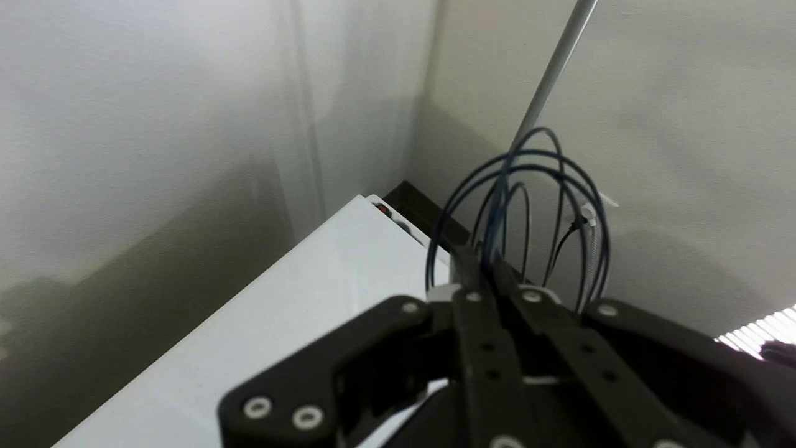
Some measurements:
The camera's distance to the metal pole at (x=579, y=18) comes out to 0.373 m.
